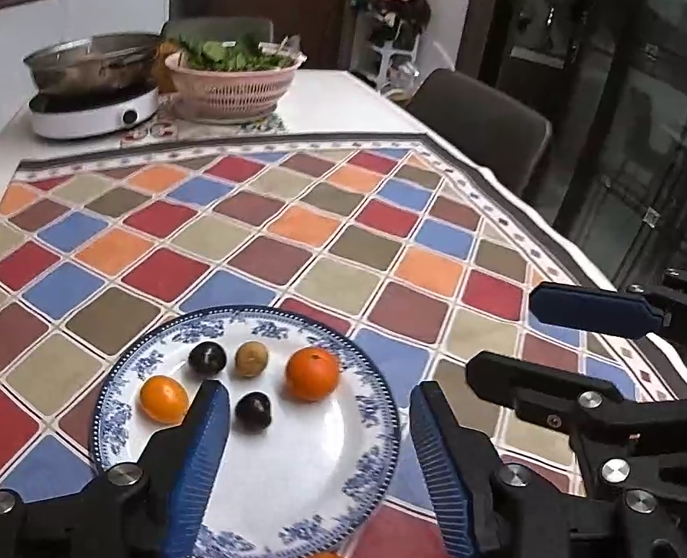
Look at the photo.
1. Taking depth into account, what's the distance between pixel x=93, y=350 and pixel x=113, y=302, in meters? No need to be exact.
approx 0.06m
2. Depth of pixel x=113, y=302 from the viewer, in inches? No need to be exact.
I'd estimate 15in.
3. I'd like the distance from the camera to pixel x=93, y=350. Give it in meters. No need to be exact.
0.33m from the camera.
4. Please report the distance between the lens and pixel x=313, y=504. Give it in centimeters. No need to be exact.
Roughly 26cm.
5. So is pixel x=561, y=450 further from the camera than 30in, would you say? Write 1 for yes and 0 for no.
0
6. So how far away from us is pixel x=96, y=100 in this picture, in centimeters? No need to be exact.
Estimated at 61cm.
